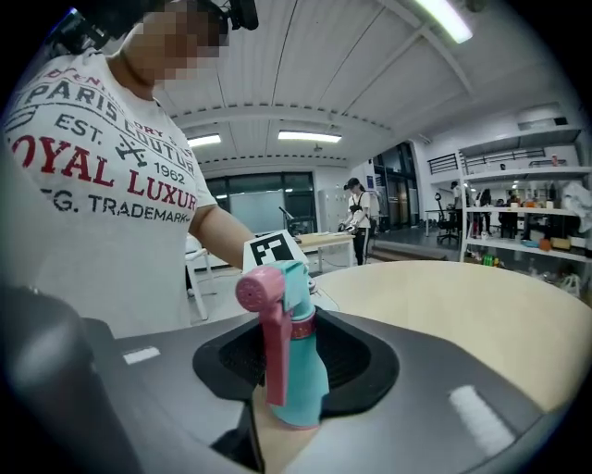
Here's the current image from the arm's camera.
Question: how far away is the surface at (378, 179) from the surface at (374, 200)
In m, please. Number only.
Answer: 1.23

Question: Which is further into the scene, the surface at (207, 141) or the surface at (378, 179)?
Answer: surface at (378, 179)

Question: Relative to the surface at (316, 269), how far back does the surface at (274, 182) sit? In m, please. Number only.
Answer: 1.30

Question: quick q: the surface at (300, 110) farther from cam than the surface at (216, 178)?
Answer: Nope

